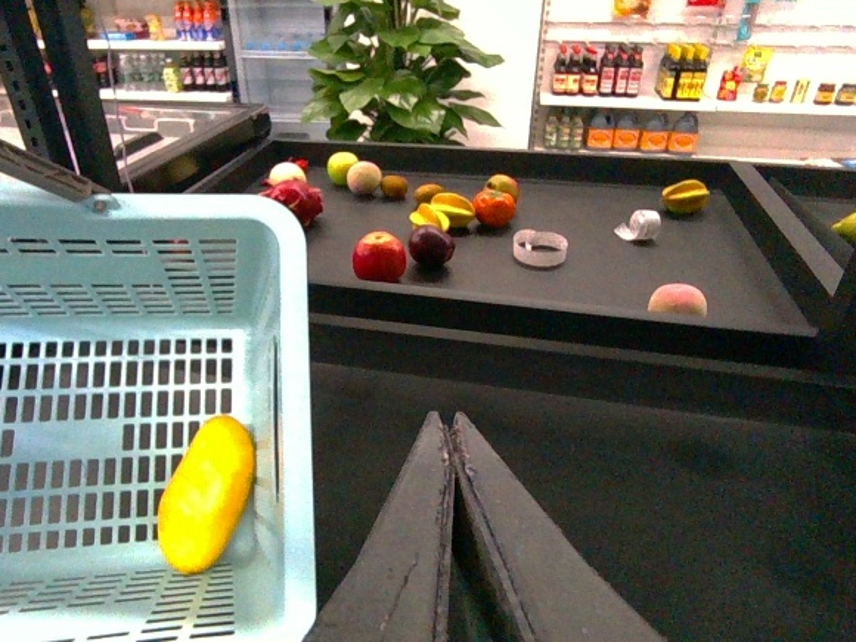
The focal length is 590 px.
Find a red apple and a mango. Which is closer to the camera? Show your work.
Red apple: at (380, 256), depth ~ 100.2 cm
Mango: at (207, 496), depth ~ 45.3 cm
Compare the depths: 45.3 < 100.2
Closer: mango
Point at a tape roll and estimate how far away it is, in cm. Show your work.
Location: (539, 247)
Opposite edges: (512, 249), (567, 249)
Apparent size = 567 - 512 = 55 px
Actual size ~ 10.0 cm
Depth = focal length * actual size / apparent size = 590 * 10.0 / 55 = 107.3 cm
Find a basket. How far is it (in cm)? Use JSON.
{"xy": [287, 377], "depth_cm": 35.8}
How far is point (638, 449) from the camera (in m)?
0.678
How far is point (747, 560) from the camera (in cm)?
8.6
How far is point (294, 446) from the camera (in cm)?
35.1
